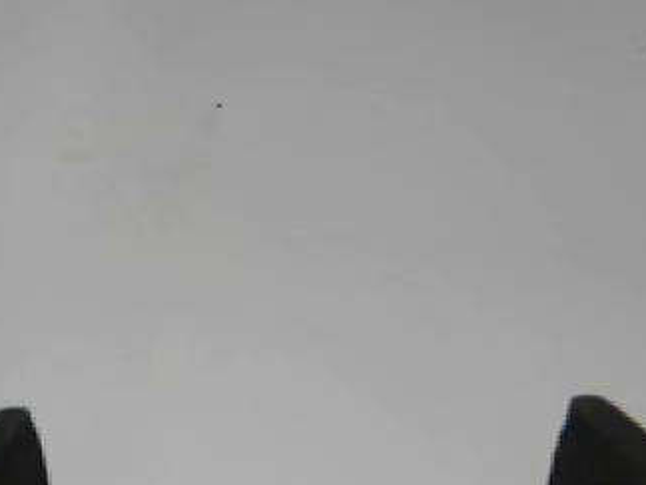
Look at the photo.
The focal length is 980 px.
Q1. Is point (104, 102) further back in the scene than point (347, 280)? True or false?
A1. true

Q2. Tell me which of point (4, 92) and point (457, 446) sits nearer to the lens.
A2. point (457, 446)

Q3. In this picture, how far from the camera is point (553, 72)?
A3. 0.49 meters

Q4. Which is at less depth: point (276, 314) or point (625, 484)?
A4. point (625, 484)

